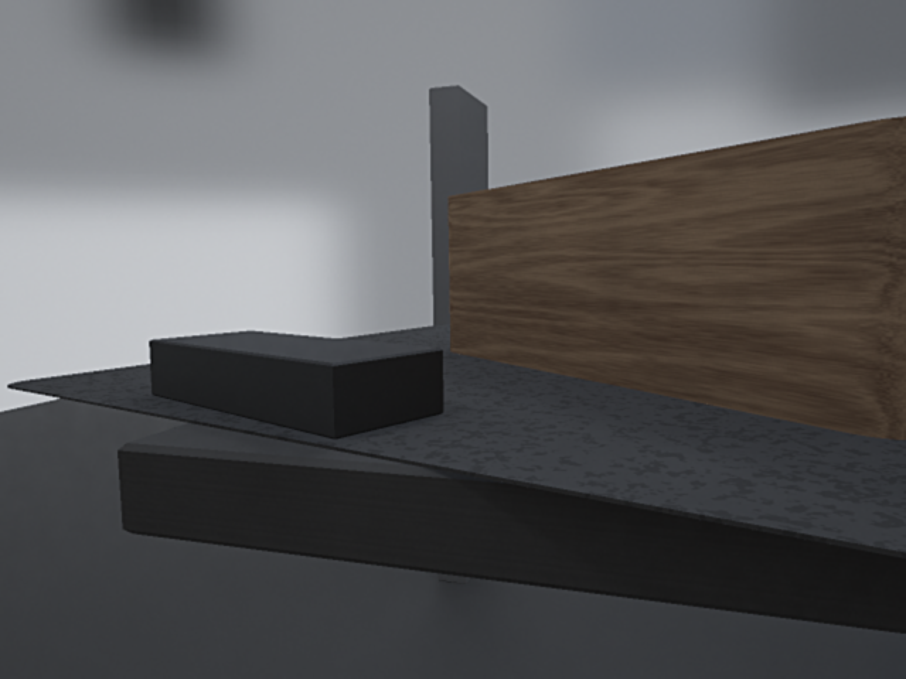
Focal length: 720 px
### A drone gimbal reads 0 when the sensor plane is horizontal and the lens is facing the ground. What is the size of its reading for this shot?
Approx. 84°

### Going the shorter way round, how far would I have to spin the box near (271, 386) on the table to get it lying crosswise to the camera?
Approx. 42°

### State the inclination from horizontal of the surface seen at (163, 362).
Approx. 90°

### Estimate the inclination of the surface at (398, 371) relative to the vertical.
Approx. 0°

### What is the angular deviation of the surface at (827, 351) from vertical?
Approx. 0°

